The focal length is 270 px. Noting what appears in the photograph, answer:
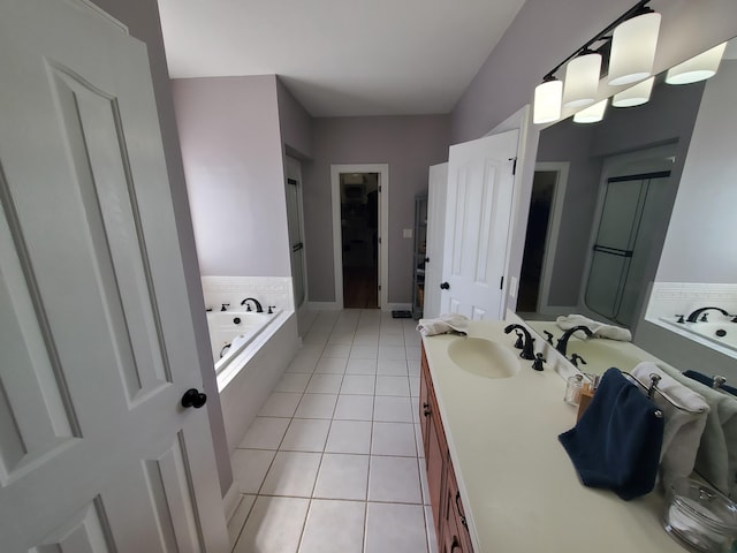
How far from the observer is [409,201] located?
377cm

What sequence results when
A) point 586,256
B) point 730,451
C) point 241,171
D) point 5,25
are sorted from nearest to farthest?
point 5,25 → point 730,451 → point 586,256 → point 241,171

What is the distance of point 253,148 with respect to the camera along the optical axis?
2.52 meters

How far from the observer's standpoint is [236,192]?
2.64 m

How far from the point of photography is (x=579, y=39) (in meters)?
1.14

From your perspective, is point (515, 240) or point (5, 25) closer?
point (5, 25)

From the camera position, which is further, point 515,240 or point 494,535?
point 515,240

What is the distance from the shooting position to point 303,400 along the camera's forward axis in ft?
7.36

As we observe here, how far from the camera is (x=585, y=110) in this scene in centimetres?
109

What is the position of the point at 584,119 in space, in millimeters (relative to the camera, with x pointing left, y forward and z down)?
(-887, 1104, -646)

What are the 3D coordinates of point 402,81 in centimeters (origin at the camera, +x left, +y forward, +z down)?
(-32, 256, -186)

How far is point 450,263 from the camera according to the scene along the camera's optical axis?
246 centimetres

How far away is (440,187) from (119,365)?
2.88 meters

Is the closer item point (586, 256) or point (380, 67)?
point (586, 256)

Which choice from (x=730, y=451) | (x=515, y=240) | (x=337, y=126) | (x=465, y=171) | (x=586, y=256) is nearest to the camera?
(x=730, y=451)

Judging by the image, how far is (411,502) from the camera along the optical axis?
146 centimetres

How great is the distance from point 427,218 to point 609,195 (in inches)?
93.1

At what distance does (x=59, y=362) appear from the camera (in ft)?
1.89

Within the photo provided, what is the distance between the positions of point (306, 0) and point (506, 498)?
7.96 ft

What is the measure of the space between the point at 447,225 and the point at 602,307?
156 centimetres

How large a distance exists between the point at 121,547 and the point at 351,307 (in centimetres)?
364

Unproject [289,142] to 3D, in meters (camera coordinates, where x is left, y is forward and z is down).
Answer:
(0.82, 2.78, -1.39)

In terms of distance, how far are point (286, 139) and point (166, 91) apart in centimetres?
179
